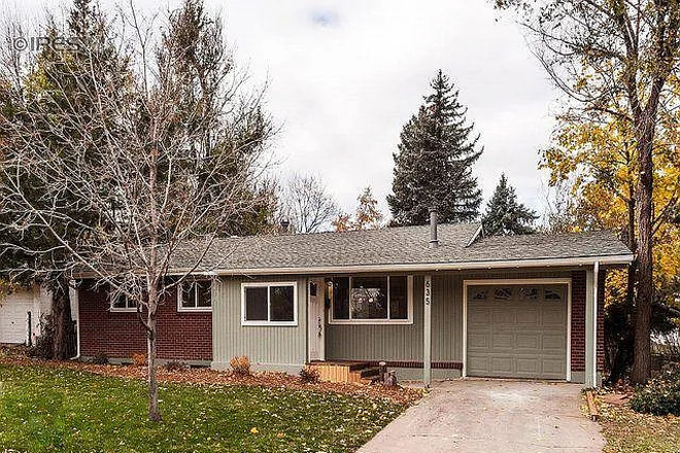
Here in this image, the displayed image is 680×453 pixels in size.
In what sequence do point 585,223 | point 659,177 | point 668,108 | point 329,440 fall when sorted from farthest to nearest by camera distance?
1. point 585,223
2. point 659,177
3. point 668,108
4. point 329,440

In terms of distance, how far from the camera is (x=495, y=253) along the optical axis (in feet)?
42.6

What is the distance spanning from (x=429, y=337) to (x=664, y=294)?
7.21 meters

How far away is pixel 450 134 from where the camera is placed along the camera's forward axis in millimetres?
33500

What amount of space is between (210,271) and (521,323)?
6.72 m

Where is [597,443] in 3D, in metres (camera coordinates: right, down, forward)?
(3.29, 2.78, 8.21)

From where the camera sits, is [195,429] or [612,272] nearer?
[195,429]

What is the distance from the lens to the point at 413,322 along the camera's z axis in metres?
14.5

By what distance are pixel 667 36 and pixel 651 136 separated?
6.63 ft

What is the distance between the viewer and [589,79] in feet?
44.8

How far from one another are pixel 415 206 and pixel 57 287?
19.8 metres

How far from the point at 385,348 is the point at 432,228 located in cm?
299

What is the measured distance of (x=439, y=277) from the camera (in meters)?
14.5

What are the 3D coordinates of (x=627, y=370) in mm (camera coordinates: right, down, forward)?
(6208, 3099, 13828)

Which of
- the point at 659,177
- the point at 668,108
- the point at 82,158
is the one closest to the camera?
the point at 82,158

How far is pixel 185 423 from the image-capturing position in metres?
8.59

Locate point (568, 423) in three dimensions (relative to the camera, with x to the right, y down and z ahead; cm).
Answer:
(330, 285, 927)

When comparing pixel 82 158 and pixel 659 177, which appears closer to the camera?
pixel 82 158

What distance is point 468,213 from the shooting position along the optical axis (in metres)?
33.0

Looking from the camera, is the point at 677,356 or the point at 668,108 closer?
the point at 668,108

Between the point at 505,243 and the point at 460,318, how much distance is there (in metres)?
1.94

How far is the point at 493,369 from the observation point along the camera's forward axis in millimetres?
13859

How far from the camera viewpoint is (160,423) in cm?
847
